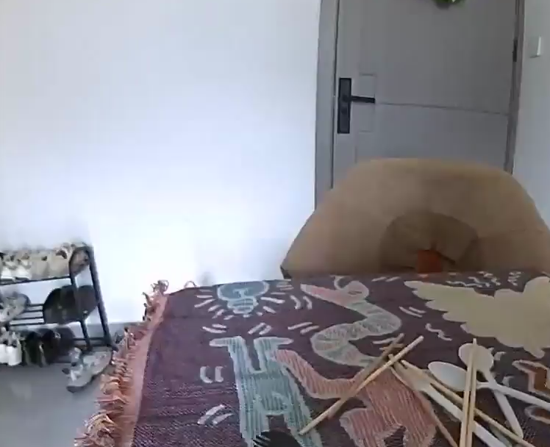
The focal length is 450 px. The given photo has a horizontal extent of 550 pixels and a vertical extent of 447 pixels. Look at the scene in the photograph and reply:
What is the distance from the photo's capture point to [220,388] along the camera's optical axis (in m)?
0.43

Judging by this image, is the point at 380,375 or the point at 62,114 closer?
the point at 380,375

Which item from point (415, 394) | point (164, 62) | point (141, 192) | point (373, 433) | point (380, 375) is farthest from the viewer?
point (141, 192)

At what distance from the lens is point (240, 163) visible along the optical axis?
1.89m

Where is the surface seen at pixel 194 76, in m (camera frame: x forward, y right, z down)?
(1.798, -0.352, -0.614)

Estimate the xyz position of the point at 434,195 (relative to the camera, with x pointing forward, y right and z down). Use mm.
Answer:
(905, 327, -66)

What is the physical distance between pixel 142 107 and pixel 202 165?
0.37 meters

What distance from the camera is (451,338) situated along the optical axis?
19.65 inches

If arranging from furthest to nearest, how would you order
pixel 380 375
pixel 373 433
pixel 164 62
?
pixel 164 62 > pixel 380 375 > pixel 373 433

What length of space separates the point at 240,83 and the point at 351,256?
1155 millimetres

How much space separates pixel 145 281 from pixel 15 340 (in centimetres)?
71.5

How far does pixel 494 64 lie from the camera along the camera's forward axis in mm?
1756

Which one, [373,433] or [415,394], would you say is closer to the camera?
[373,433]

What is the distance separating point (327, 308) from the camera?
0.60 meters

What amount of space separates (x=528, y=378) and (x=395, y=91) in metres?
1.59

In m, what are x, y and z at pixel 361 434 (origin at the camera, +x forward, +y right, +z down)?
(0.350, 0.070, 0.179)

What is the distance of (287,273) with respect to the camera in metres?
0.95

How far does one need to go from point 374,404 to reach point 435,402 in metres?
0.06

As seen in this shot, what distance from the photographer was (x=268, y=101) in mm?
1826

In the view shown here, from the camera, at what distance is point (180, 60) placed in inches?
70.11

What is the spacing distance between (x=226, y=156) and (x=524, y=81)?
131.2 centimetres

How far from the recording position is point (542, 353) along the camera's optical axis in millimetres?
443
